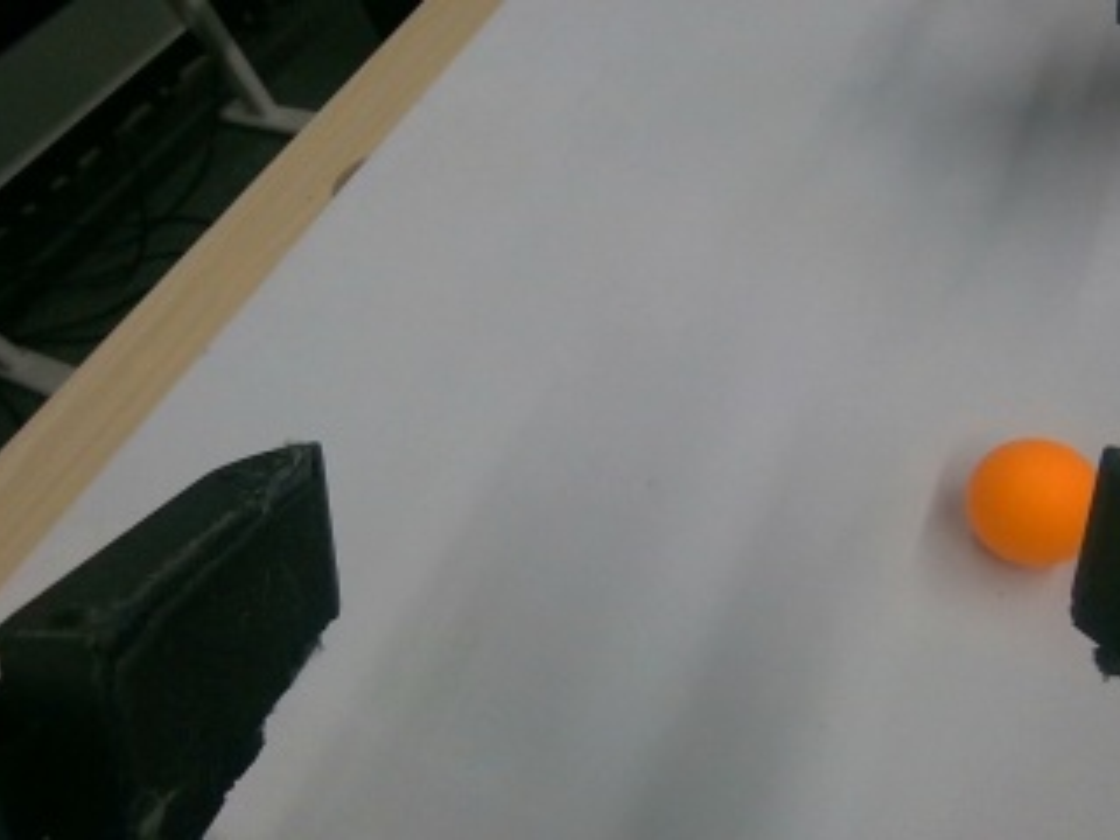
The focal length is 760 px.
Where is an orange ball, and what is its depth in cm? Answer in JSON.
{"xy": [1030, 488], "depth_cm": 22.9}
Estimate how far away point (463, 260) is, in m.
0.387
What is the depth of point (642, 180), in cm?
39.4
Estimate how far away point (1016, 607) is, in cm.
24.7
